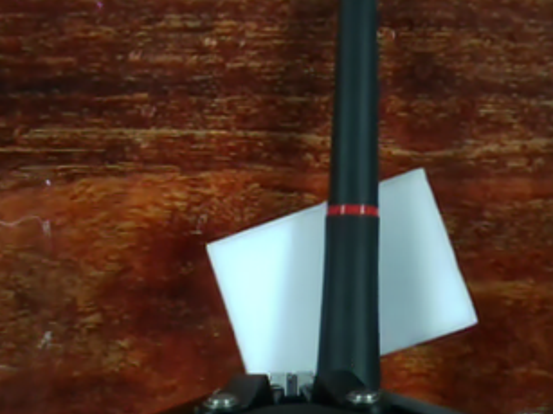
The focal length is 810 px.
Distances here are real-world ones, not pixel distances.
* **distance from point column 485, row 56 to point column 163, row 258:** 17.9 cm
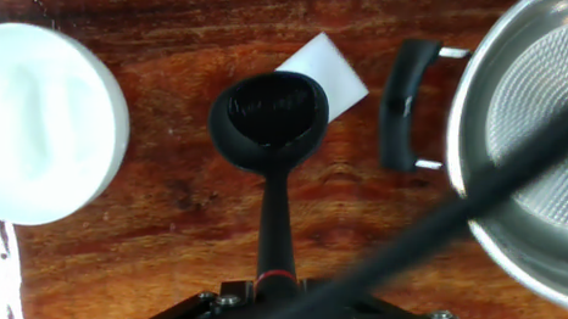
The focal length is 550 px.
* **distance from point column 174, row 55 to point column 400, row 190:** 26.0 cm
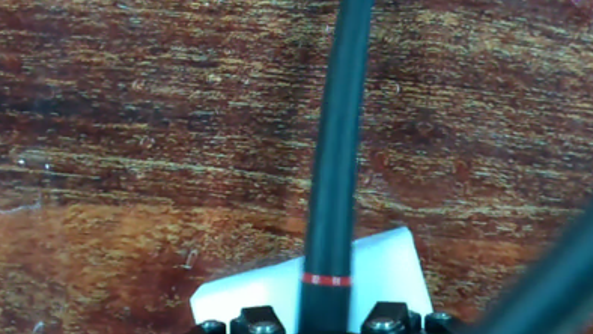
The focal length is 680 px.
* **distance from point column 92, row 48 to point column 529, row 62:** 20.6 cm
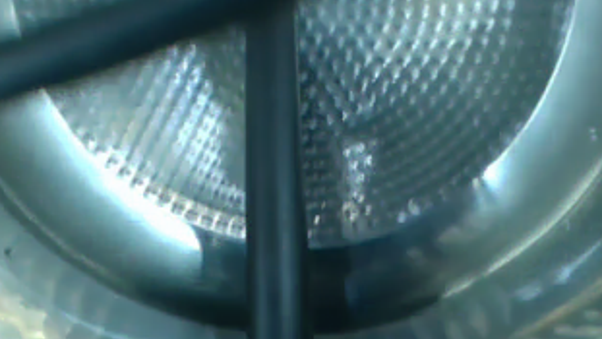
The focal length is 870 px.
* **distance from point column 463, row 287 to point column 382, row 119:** 6.8 cm
